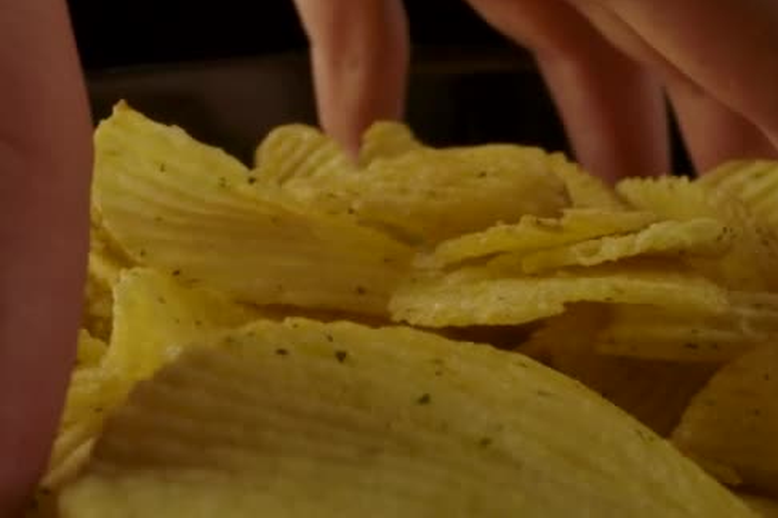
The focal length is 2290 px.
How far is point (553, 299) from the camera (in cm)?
32.8
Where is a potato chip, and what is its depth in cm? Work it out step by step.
Location: (546, 294)
Edges: (389, 304), (713, 285)
Size in the image = √((713 − 389)² + (304 − 285)²) = 325 px
Actual size ≈ 4.7 cm
Distance = focal length × actual size / size in the image = 2290 × 4.7 / 325 = 33.1 cm
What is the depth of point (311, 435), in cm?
29.9
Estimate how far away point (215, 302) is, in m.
0.348
